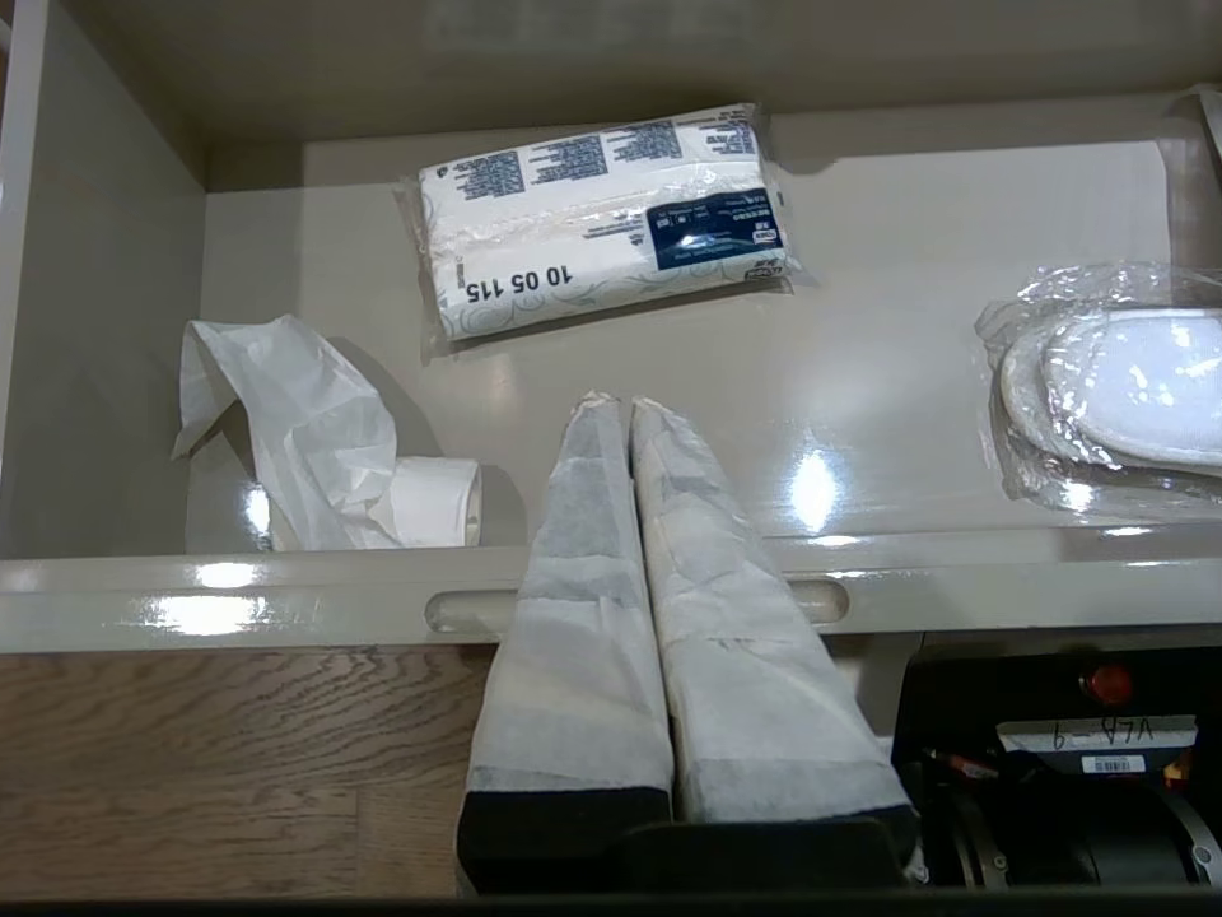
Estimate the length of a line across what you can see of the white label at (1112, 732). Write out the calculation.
True size ~ 13.2 cm
Endpoints: (998, 738), (1195, 729)
Apparent size = sqrt((1195 - 998)**2 + (738 - 729)**2) = 197 px
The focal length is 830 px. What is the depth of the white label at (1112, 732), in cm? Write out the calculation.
Depth = focal length * true size / apparent size = 830 * 13.2 / 197 = 55.6 cm
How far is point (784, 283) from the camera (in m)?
0.48
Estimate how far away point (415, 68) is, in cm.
44.0
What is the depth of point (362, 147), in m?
0.51
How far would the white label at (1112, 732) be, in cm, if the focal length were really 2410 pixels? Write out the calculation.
Depth = focal length * true size / apparent size = 2410 * 13.2 / 197 = 161.5 cm
